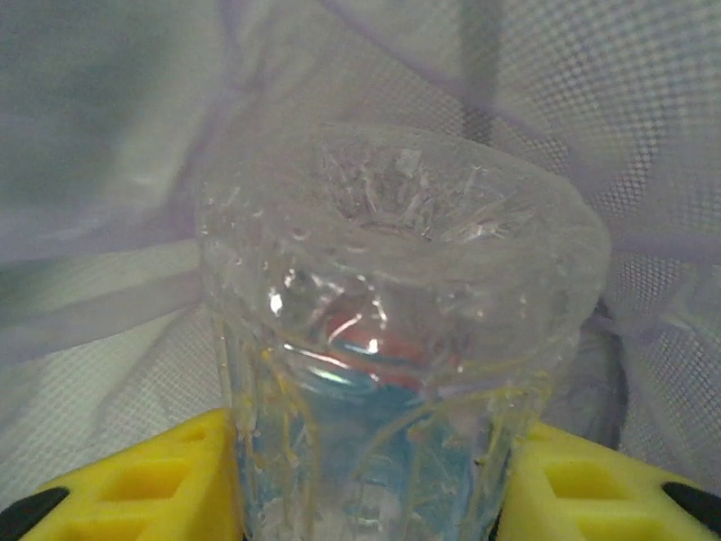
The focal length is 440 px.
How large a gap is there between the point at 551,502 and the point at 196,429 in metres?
0.059

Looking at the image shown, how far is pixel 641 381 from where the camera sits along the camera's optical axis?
214mm

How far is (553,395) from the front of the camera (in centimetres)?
25.8

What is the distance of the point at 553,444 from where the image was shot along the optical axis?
75mm

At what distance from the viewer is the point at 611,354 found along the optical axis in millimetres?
248

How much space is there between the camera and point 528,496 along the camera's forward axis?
61mm

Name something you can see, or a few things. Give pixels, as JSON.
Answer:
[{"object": "clear bottle", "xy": [393, 338]}]

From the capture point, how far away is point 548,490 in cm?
6.2

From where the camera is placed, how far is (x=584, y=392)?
0.253 m

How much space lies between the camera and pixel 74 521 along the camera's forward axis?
55 mm

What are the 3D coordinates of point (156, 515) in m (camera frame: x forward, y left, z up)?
(0.057, 0.026, -0.032)

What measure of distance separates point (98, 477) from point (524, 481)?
0.064 meters

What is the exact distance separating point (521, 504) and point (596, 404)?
0.740ft

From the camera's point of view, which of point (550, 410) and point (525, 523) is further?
point (550, 410)

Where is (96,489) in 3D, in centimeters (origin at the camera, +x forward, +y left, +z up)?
(6.3, 3.7, -3.1)
